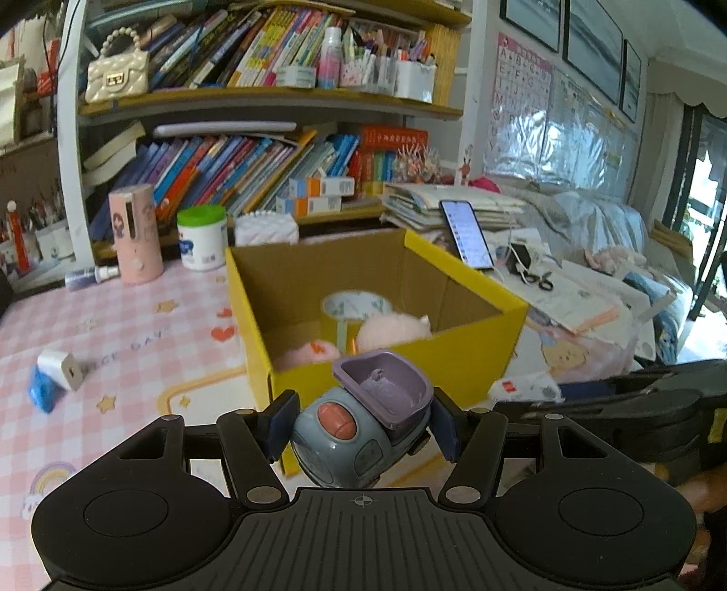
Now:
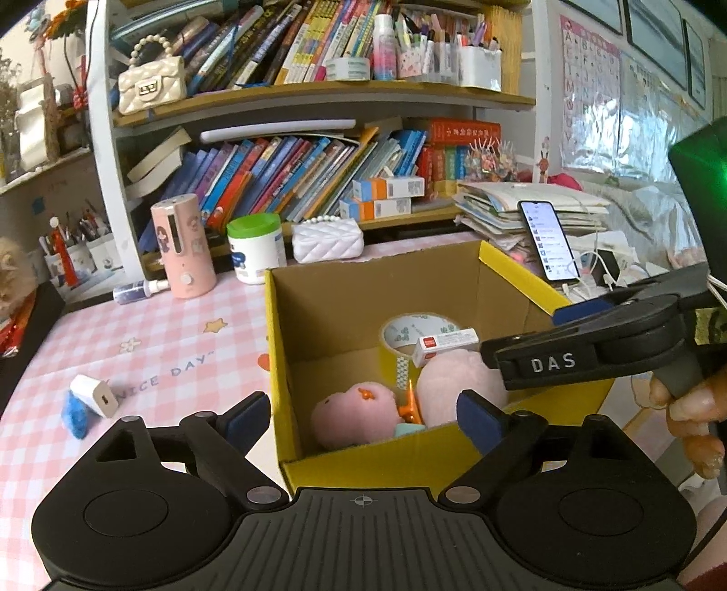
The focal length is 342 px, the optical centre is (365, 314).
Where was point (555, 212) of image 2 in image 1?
[473, 211]
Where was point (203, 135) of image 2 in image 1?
[159, 129]
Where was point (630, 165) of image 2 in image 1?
[552, 172]
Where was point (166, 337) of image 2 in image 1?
[121, 317]
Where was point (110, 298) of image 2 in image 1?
[61, 285]
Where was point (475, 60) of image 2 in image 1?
[411, 73]
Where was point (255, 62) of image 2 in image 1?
[212, 64]
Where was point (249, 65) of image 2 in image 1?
[206, 66]
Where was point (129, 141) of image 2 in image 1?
[88, 130]
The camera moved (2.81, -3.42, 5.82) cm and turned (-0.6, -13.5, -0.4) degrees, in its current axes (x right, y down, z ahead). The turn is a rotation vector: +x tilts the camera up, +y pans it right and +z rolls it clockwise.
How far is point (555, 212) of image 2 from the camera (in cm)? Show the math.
Match in image 1: (473, 211)
Lens distortion: too large to triangulate
Depth ≈ 52.3 cm
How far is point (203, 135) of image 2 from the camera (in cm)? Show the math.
Match in image 1: (159, 129)
Lens distortion: too large to triangulate
Depth ≈ 49.9 cm
